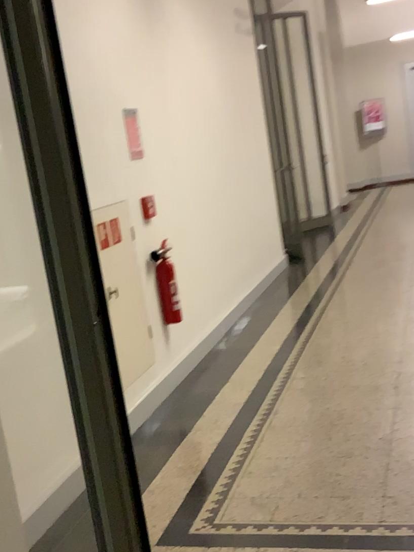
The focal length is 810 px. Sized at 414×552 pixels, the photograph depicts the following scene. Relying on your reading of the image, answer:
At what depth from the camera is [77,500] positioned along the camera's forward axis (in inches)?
68.4

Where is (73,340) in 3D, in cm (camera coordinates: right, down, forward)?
(-28, 14, 170)

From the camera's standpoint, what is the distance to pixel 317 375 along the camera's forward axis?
15.7ft

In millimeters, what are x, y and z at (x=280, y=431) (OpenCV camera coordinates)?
(353, 763, 3997)

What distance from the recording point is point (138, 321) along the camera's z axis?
469cm

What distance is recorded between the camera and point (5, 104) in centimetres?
161

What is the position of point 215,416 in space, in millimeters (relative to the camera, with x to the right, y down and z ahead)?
(41, 753, 4348)

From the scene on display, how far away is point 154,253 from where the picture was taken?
16.1 feet

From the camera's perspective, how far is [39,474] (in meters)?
3.31

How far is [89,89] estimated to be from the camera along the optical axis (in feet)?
14.3

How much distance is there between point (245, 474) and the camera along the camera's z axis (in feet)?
11.7

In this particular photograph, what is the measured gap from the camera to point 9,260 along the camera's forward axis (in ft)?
5.40
